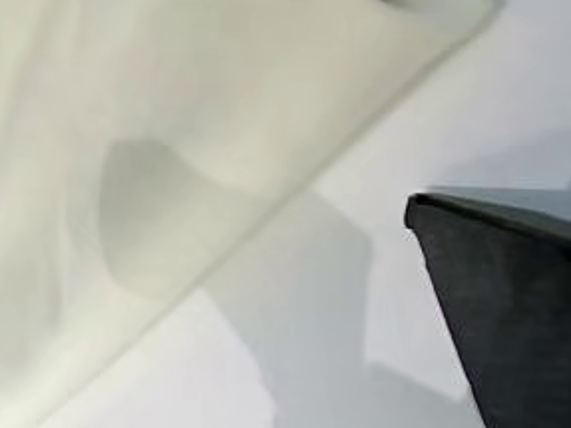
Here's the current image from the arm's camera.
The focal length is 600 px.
viewer distance to the point at [341, 120] (cm): 12.1
distance from camera to the point at [277, 202] (cm): 13.0
depth order the point at [190, 297] vs the point at [542, 247] - farther: point at [190, 297]
the point at [48, 411]-the point at [215, 259] closer to camera: point at [215, 259]
the point at [426, 108] depth (cm): 11.4
the point at [542, 247] → the point at [48, 411] length (cm): 14.5
true distance the point at [341, 120] to the point at [426, 108] (cm): 1.6
